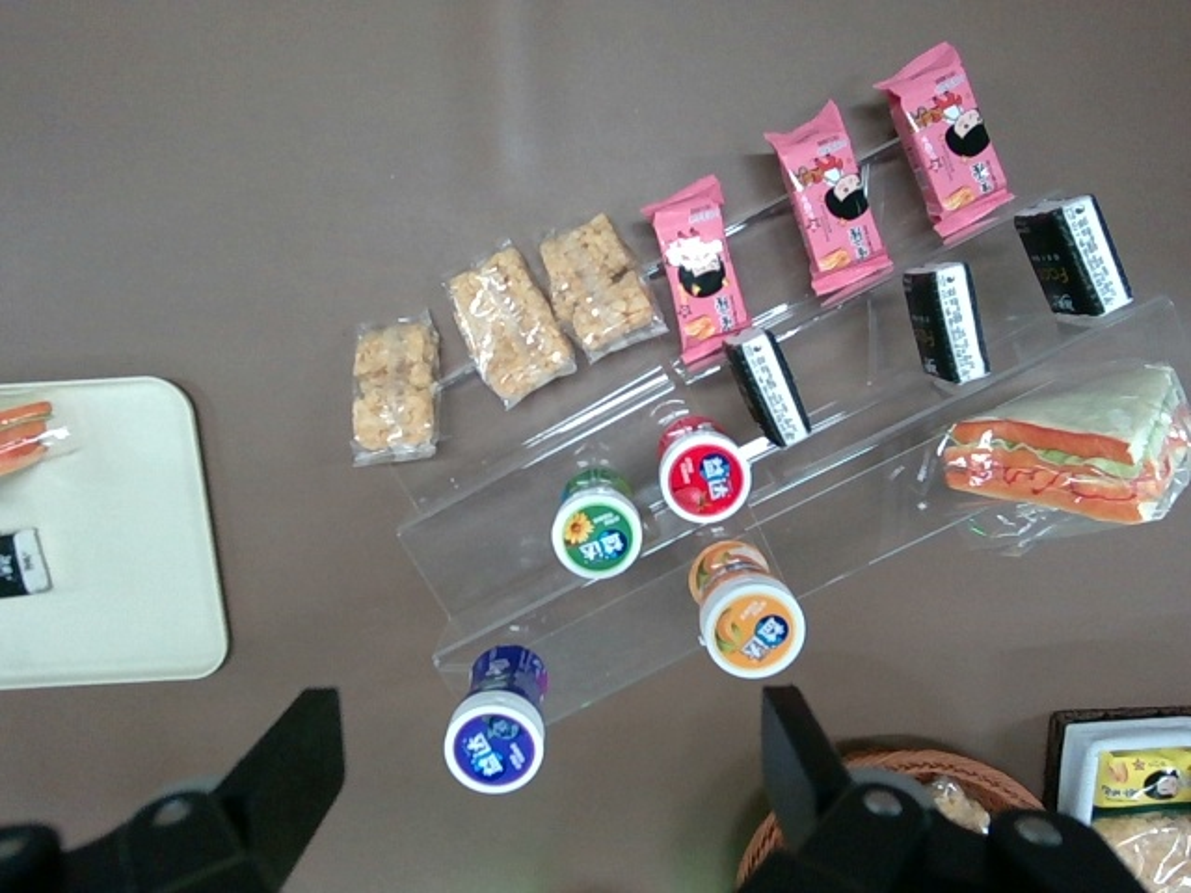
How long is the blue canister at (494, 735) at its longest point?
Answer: 9.0 cm
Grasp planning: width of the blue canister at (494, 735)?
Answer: 5.2 cm
